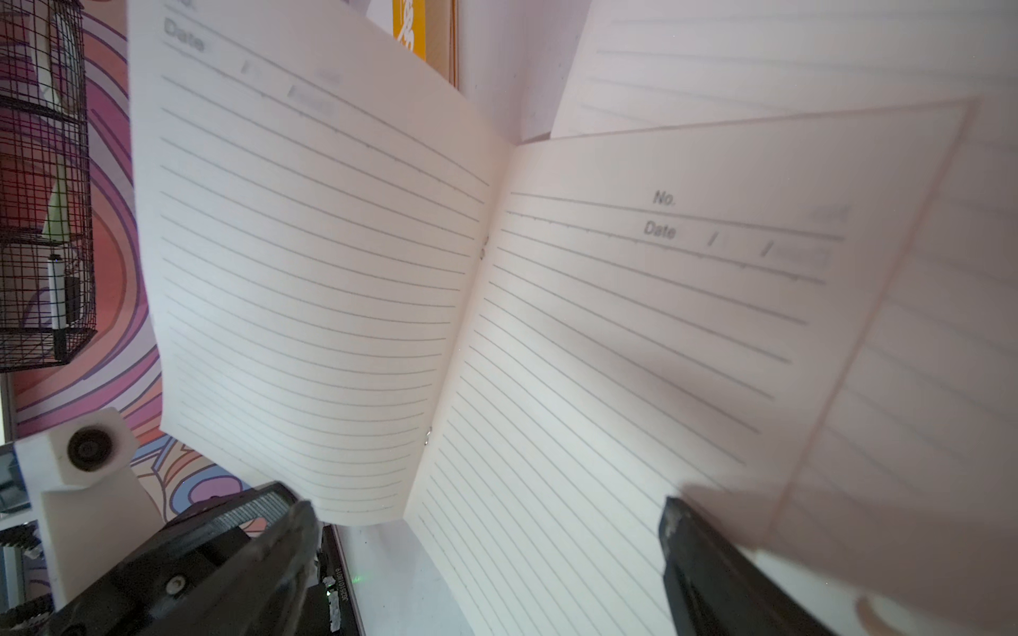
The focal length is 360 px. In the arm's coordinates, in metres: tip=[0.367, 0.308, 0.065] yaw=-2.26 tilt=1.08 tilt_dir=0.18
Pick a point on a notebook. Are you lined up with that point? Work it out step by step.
Notebook: pixel (489, 338)
Going straight down, the gripper lands at: (599, 491)
Gap right in the image ≈ -0.058 m
Gap up in the image ≈ 0.052 m
Image right, in the arm's axes = (cos(yaw), sin(yaw)) = (cos(-2.26), sin(-2.26)) = (-0.636, -0.772)
Image up, in the arm's axes = (-sin(yaw), cos(yaw)) = (0.772, -0.636)
Move = gap right * image right + gap up * image up = -0.058 * (-0.636, -0.772) + 0.052 * (0.772, -0.636) = (0.077, 0.012) m
Goal = tip + move = (0.367, 0.308) + (0.077, 0.012) = (0.444, 0.320) m
Distance to move = sqrt(0.077^2 + 0.012^2) = 0.078 m
Lined up (within 0.02 m)? 0.078 >= 0.02, so no
